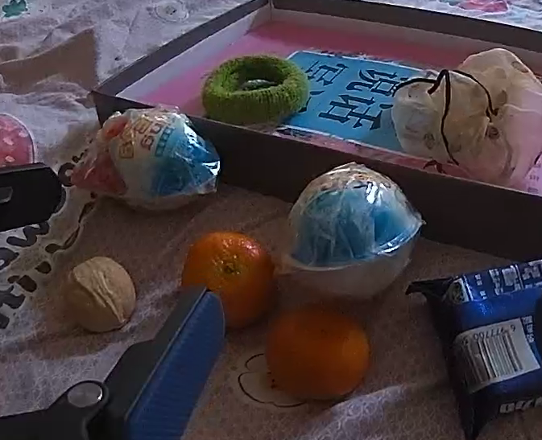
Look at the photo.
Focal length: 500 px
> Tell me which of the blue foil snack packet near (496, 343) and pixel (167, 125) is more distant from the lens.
pixel (167, 125)
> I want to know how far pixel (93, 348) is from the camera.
19.8 centimeters
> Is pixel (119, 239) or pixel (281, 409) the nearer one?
pixel (281, 409)
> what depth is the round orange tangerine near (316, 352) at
17.0 centimeters
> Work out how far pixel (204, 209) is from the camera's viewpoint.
24.7 centimeters
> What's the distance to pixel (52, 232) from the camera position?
25.1 centimeters
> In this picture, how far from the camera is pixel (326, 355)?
16.9 centimeters
